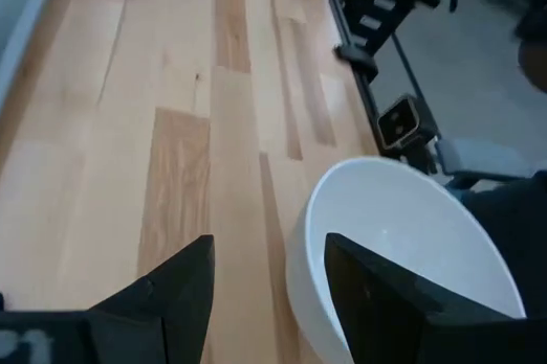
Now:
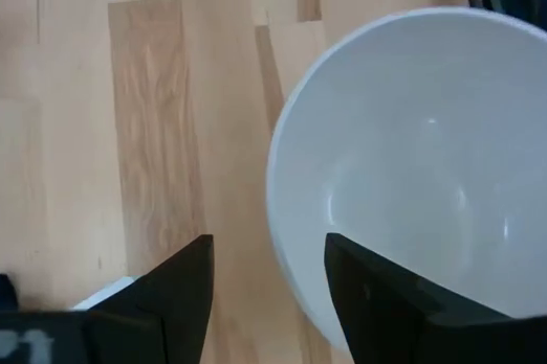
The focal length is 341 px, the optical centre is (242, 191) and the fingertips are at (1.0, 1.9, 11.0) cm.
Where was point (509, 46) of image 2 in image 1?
[430, 196]
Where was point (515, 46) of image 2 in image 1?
[433, 197]
